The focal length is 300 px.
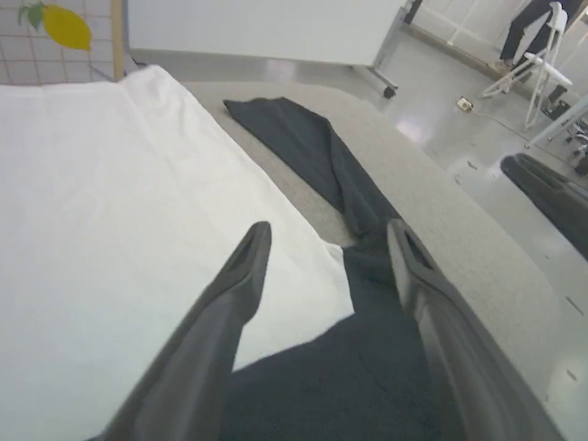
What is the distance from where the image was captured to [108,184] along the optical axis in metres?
0.221

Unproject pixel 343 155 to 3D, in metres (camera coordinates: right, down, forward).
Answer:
(0.056, -0.074, 0.335)

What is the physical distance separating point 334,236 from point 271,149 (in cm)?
11.6

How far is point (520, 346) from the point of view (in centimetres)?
26.9

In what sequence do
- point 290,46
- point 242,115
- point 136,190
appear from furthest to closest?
point 290,46
point 242,115
point 136,190

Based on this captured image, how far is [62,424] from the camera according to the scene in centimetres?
13.4

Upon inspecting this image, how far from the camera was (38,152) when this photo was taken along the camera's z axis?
0.727ft

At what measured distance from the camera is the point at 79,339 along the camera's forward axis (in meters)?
0.156

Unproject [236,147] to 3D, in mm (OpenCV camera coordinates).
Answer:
(-55, -69, 291)

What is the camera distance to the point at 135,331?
0.166 m

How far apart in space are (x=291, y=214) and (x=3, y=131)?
221 mm

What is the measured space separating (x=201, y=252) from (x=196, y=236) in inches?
0.56

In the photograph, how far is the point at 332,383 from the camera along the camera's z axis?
181 millimetres

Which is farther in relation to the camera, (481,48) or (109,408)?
(481,48)

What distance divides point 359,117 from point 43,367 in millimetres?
439

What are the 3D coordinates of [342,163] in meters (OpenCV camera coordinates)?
(0.052, -0.062, 0.326)

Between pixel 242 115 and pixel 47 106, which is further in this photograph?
pixel 242 115

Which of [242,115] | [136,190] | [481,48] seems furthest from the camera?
[481,48]

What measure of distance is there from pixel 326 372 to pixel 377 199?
173 millimetres

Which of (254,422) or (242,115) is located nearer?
(254,422)

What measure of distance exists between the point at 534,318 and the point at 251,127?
361 millimetres

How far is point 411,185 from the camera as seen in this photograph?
380mm

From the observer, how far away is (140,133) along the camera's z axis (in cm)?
26.7
